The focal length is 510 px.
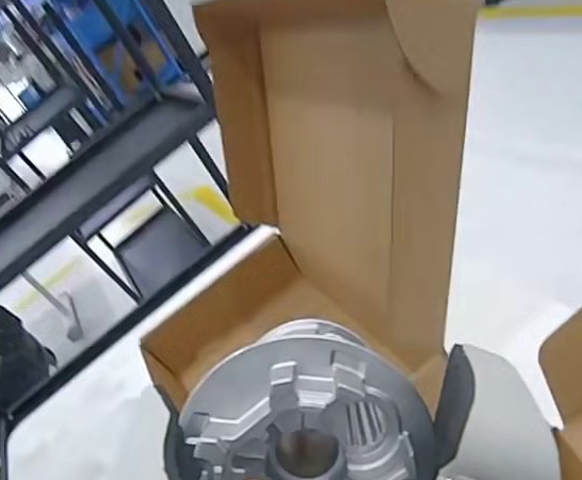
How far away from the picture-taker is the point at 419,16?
268mm

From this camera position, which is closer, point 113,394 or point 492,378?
point 492,378

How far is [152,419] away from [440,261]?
10.35 inches

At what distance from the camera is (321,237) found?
52.8cm

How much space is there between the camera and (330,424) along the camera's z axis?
10.3 cm

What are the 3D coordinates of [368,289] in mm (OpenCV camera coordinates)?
(71, 49, 470)

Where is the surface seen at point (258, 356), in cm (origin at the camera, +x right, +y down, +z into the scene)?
(-0.7, 2.6, 10.7)

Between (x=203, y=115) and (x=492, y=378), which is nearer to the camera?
(x=492, y=378)

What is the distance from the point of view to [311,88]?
18.42 inches

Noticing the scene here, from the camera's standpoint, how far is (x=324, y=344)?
108 millimetres

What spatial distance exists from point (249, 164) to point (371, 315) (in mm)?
215

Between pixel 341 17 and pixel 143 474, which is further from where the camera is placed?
pixel 341 17

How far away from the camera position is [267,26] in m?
0.521

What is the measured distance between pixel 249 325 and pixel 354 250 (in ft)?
0.641

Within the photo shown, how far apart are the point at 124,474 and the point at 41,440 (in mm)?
688

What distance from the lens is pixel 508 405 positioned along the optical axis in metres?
0.092

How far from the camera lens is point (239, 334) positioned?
0.603 m

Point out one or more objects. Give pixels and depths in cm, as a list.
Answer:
- round toothed metal hub [301,459]: 10.2 cm
